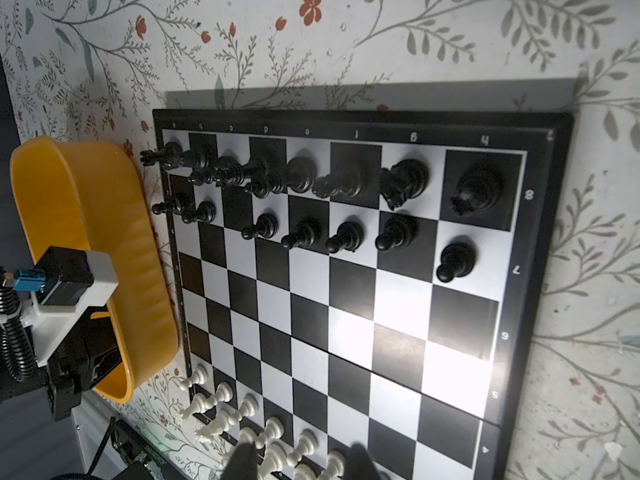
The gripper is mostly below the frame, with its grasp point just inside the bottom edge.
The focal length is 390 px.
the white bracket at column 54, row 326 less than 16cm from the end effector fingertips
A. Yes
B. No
B. No
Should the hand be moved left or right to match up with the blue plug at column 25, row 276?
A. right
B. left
B. left
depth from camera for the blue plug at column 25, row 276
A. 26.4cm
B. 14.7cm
A. 26.4cm
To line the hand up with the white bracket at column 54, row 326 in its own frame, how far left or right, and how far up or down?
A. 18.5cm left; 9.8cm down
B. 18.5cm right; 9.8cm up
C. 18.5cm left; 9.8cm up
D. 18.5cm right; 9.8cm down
A. 18.5cm left; 9.8cm down
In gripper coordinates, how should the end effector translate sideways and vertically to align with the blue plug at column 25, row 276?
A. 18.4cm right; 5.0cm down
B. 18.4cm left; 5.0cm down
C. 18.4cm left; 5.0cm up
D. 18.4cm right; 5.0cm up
B. 18.4cm left; 5.0cm down
